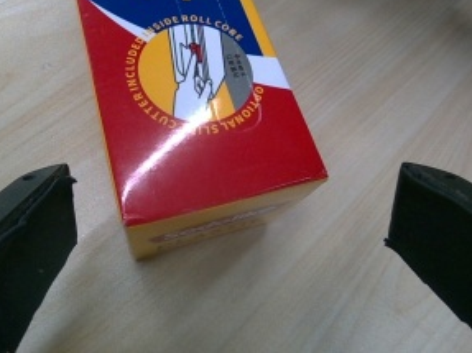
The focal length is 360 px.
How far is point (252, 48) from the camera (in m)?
0.104
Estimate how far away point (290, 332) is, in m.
0.129
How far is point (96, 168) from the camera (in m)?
0.138
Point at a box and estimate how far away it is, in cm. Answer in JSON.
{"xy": [216, 160], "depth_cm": 8.9}
